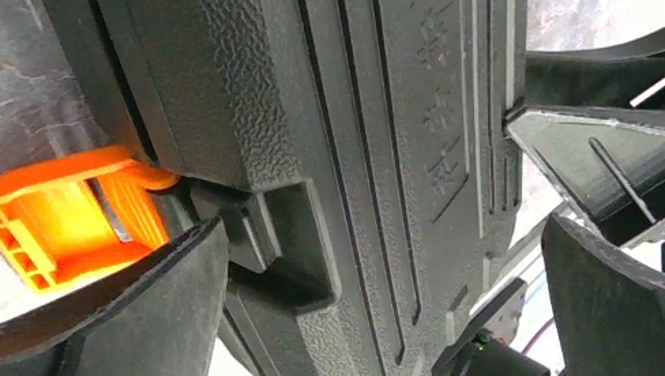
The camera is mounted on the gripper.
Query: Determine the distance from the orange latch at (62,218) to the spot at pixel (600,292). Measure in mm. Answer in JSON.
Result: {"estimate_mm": 133}
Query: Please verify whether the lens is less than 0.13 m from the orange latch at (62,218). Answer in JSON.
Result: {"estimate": false}
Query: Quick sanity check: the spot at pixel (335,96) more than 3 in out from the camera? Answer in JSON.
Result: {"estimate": true}
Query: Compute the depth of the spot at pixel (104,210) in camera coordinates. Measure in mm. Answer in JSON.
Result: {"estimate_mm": 165}
